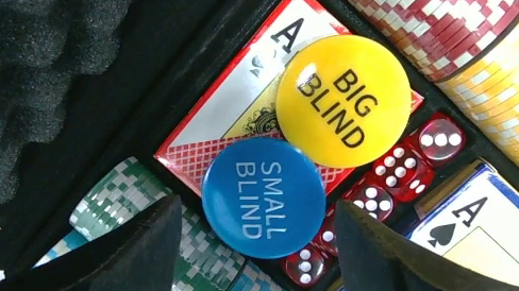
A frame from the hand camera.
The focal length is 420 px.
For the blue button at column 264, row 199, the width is 4.8 centimetres.
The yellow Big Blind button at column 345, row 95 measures 4.9 centimetres across.
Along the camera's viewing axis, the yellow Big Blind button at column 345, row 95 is 15.5 centimetres out.
